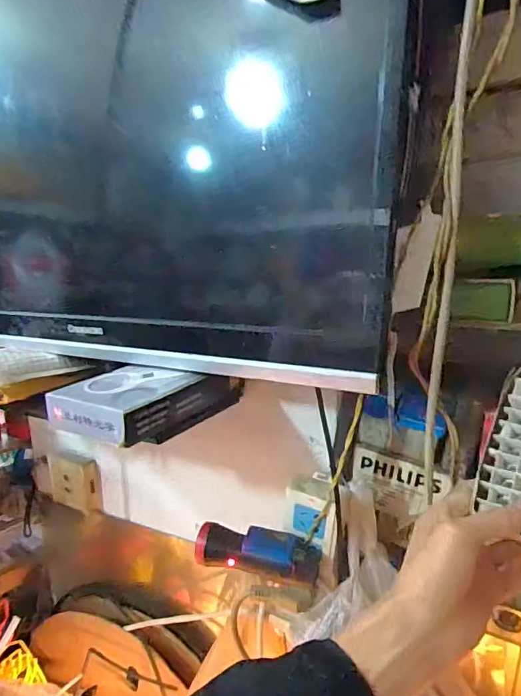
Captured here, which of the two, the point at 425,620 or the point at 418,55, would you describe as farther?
the point at 418,55

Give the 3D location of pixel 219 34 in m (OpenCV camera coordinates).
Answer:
(-0.053, -0.361, 0.602)

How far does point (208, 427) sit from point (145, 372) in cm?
14.9

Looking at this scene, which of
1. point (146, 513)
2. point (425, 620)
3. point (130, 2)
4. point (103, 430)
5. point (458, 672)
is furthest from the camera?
point (146, 513)

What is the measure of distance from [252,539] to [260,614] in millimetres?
97

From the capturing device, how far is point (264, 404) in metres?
0.58

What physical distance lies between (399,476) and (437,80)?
0.37 metres

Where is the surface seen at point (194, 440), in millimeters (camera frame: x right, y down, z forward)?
(-91, 129, 628)

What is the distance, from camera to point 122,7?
55.1cm

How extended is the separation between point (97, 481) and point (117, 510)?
0.182 ft

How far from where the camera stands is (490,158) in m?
0.49

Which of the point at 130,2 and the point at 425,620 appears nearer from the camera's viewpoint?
the point at 425,620

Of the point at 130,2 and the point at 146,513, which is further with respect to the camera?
the point at 146,513

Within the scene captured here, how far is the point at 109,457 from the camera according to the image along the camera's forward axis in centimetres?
68.0

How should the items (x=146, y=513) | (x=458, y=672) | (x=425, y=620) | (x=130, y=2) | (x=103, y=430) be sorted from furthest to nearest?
(x=146, y=513)
(x=130, y=2)
(x=458, y=672)
(x=103, y=430)
(x=425, y=620)

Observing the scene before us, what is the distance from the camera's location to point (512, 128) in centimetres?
47.8

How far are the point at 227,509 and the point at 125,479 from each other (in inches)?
6.82

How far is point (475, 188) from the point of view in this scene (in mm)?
496

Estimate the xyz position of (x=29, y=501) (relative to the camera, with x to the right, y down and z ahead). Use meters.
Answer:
(-0.437, 0.293, 0.839)

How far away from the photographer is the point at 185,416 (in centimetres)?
46.1

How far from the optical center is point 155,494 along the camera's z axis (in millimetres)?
680

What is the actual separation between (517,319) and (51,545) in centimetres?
86.6

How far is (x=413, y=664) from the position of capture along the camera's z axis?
0.32m
